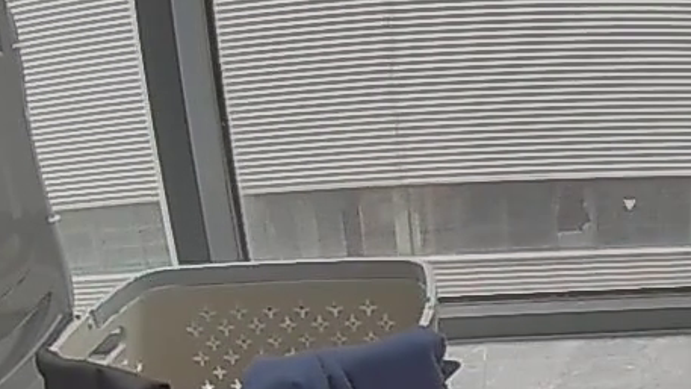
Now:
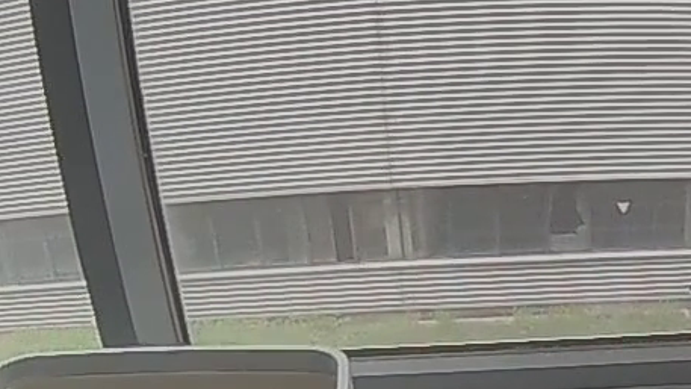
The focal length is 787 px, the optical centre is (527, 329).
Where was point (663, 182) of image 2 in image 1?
[672, 151]
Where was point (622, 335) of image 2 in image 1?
[636, 286]
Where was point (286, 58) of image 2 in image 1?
[349, 40]
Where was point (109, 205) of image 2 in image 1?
[195, 164]
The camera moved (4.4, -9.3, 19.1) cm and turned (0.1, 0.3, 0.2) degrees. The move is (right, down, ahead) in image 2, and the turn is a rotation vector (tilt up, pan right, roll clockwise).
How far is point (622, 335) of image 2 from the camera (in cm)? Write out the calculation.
Match in image 1: (636, 286)
Lens distortion: small
With the camera's turn undone = (636, 286) rotated by (-0.1, -0.3, -0.2) degrees = (632, 287)
Disparity in y = 287 - 335 = -48 px
Pixels from centre = 287 - 329 = -42 px
Depth = (focal length × move down - pixels from centre × move ahead) / disparity = (787 × (-9.3) - (-42) × 19.1) / (-48) = (-7319.1 - (-802.2)) / (-48) = -6516.9 / (-48) = 135.8 cm
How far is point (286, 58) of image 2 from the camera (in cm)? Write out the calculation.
Match in image 1: (349, 40)
Lens distortion: too large to triangulate
Depth ≈ 113.4 cm
